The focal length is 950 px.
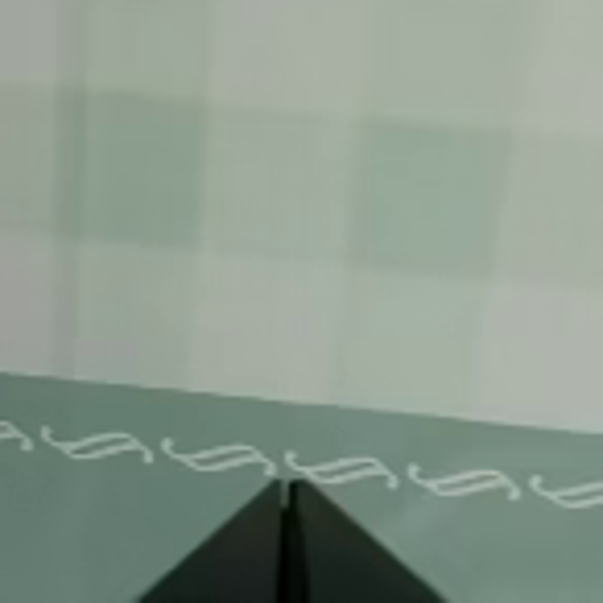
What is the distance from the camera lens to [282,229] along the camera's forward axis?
0.266 meters

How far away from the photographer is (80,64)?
10.07 inches

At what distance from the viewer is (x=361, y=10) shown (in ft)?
0.824

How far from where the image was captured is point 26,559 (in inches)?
11.45

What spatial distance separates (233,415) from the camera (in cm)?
28.2

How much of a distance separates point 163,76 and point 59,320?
76mm

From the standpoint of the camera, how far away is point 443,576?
293 mm

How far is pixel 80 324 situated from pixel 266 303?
0.054 meters

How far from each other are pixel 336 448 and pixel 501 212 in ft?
0.277

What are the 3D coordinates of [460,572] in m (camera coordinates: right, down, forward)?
(0.049, 0.084, 0.292)

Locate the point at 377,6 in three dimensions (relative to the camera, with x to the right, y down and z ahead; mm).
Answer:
(20, -77, 251)

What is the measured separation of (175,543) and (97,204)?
0.107m

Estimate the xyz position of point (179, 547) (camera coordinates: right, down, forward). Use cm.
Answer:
(-3.8, 7.6, 29.1)

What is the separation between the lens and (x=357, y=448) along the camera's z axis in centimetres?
28.4

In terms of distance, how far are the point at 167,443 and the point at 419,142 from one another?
0.379ft

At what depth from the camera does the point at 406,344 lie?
0.275 m

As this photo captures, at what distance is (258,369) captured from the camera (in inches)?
10.89

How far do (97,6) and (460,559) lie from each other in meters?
0.193
